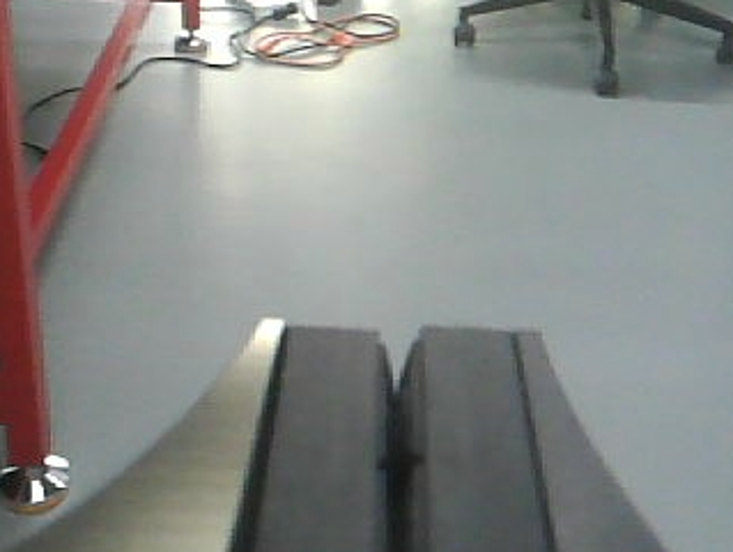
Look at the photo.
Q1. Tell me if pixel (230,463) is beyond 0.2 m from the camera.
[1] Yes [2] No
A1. 2

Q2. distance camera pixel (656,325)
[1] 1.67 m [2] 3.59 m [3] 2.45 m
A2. 1

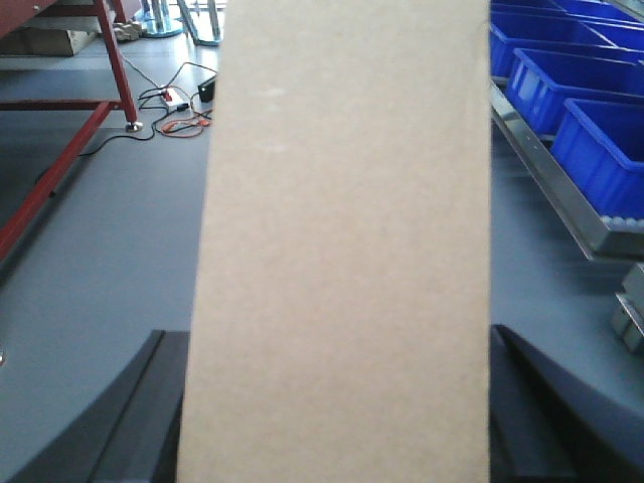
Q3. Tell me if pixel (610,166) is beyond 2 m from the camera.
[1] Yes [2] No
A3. 2

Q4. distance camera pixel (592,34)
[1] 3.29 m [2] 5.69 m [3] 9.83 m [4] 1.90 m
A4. 4

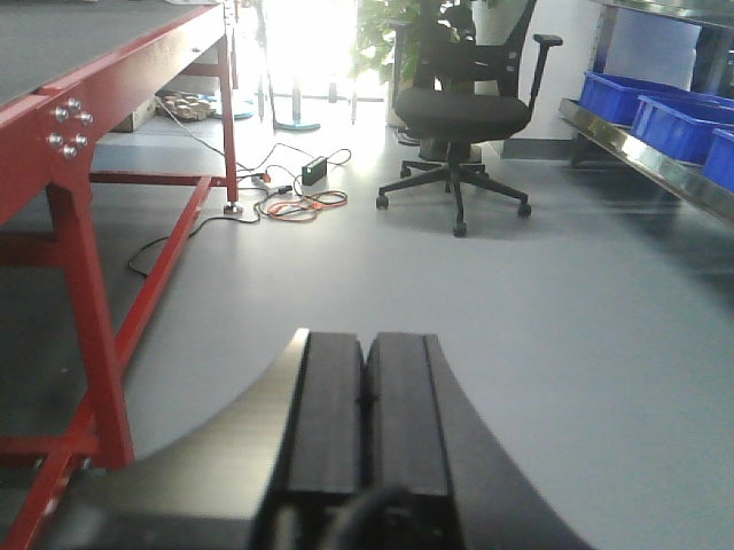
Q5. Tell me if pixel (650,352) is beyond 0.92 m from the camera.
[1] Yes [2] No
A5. 1

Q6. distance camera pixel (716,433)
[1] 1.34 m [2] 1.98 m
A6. 1

